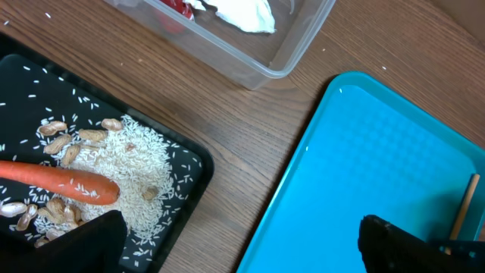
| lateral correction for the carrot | left |
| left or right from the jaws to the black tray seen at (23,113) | left |
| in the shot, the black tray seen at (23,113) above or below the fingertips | above |
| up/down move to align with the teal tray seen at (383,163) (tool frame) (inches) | down: 5 |
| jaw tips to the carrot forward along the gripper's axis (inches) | 5 |
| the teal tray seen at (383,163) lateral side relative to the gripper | right |
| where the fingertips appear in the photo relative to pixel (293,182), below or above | below |
